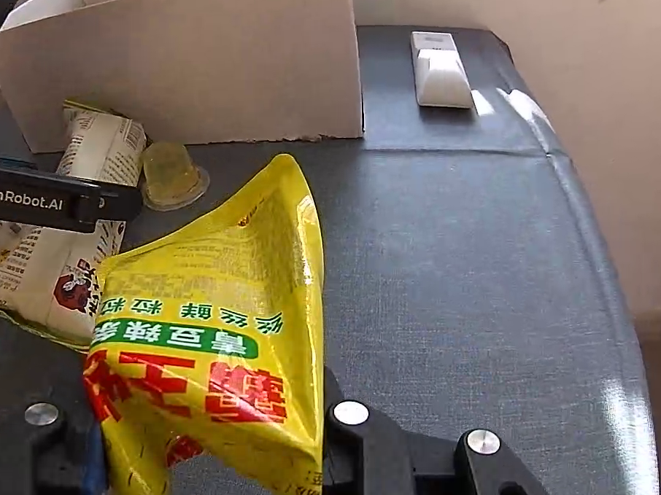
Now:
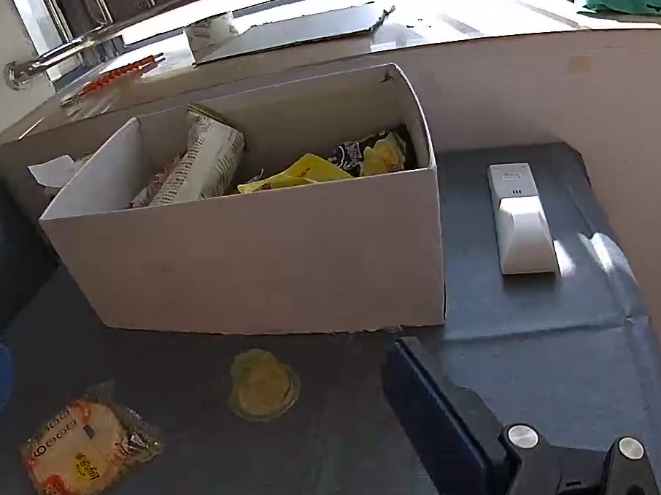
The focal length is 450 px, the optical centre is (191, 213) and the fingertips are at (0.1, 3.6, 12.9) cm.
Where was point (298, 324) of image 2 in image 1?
[219, 132]
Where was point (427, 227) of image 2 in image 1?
[341, 30]
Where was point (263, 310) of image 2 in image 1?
[183, 119]
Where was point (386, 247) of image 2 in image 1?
[300, 43]
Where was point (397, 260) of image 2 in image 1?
[311, 58]
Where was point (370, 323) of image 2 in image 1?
[289, 132]
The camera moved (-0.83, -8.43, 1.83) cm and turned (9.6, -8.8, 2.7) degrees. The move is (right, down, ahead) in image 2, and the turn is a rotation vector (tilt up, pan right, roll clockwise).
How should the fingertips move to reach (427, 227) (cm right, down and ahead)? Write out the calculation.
Match in image 1: (341, 30)
Lens distortion: too large to triangulate
Depth by eye: about 22.1 cm
Right of the camera: about 12.8 cm
Down from the camera: about 0.8 cm
Offset = (right, down, depth) - fingertips = (12.8, 0.8, 22.1) - (0.1, 3.6, 12.9) = (12.7, -2.8, 9.2) cm
Would the fingertips close on that exact spot? no
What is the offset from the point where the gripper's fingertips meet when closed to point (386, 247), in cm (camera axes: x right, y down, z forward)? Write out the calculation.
Match in image 1: (300, 43)
Lens distortion: too large to triangulate
Depth by eye: about 23.8 cm
Right of the camera: about 11.1 cm
Down from the camera: about 1.9 cm
Offset = (right, down, depth) - fingertips = (11.1, 1.9, 23.8) - (0.1, 3.6, 12.9) = (11.0, -1.7, 10.9) cm
Would the fingertips close on that exact spot? no
